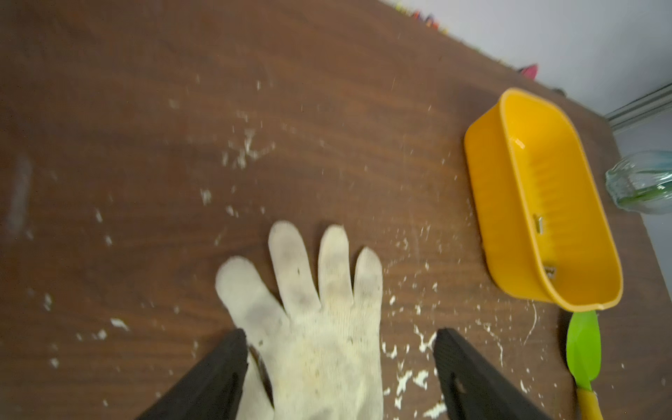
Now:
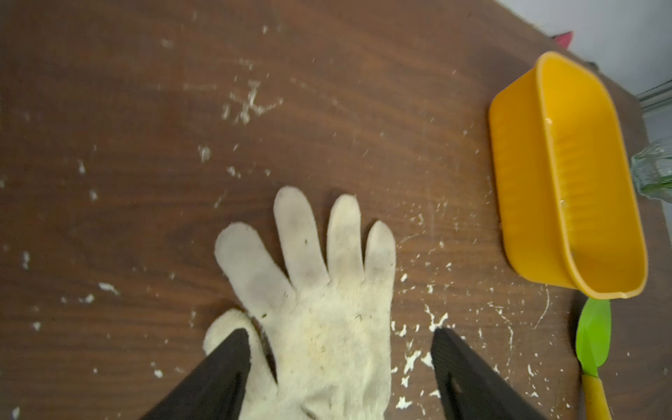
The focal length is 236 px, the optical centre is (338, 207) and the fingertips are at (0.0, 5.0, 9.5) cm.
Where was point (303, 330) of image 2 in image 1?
[298, 355]
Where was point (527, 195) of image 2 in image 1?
[502, 216]
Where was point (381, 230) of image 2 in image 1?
[368, 256]
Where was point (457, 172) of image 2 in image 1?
[438, 198]
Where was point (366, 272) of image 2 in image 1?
[355, 297]
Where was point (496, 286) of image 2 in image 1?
[482, 303]
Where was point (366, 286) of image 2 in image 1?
[356, 310]
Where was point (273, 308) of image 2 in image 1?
[269, 335]
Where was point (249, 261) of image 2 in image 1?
[246, 292]
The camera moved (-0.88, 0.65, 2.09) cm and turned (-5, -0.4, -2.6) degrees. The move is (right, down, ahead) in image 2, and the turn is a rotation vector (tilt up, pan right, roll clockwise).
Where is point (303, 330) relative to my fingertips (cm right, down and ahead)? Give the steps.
In image 1: (298, 355)
Lens distortion: small
With the camera's turn undone = (298, 355) rotated by (5, 0.4, 2.6) degrees = (296, 326)
Disparity in x = 296 − 303 = -7 px, too small to triangulate
Depth ≈ 16.8 cm
Right of the camera ≈ -2.5 cm
Down from the camera ≈ 8.2 cm
From the fingertips = (right, down, depth) − fingertips = (-2.5, 8.2, 16.8) − (0.0, 5.0, 9.5) = (-2.5, 3.2, 7.3) cm
Would the fingertips close on that exact spot? no
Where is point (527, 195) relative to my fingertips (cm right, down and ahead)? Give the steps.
In image 1: (502, 216)
Lens distortion: small
With the camera's turn undone = (502, 216) rotated by (5, 0.4, 2.6) degrees = (504, 203)
Disparity in x = 504 − 527 = -23 px
Pixels from centre = 504 − 338 = 166 px
Depth = (focal length × move right − pixels from centre × move ahead) / disparity = (236 × (-0.88) − 166 × 2.09) / (-23) = (-207.68 − 346.94) / (-23) = -554.62 / (-23) = 24.1 cm
Right of the camera = (x − centre x) × depth / focal length = (527 − 338) × 24.1 / 236 = 19.3 cm
Down from the camera = (y − centre y) × depth / focal length = (195 − 207) × 24.1 / 236 = -1.2 cm
From the fingertips = (right, down, depth) − fingertips = (19.3, -1.2, 24.1) − (0.0, 5.0, 9.5) = (19.3, -6.2, 14.6) cm
Would the fingertips close on that exact spot? no
